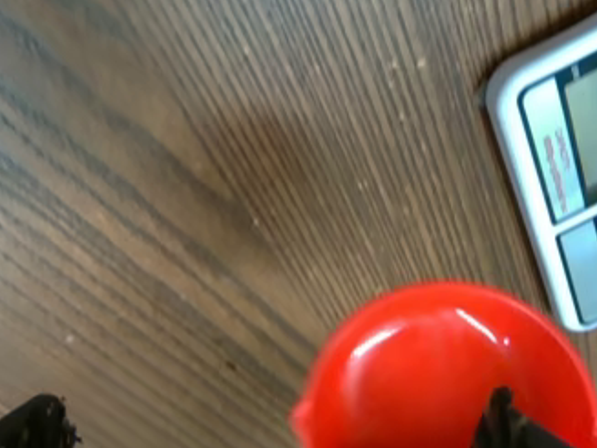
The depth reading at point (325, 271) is 24.0 cm.
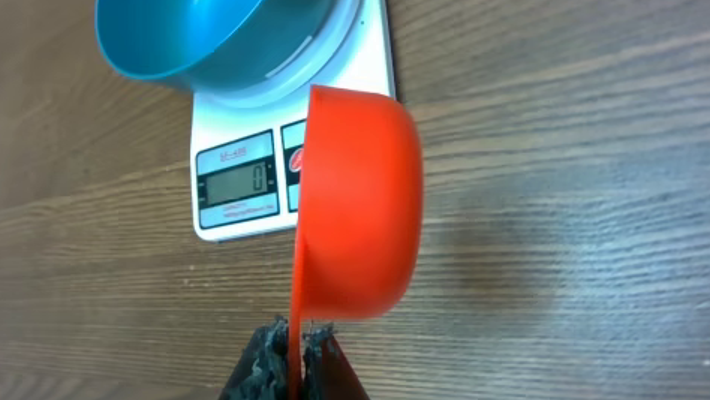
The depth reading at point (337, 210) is 10.5 cm.
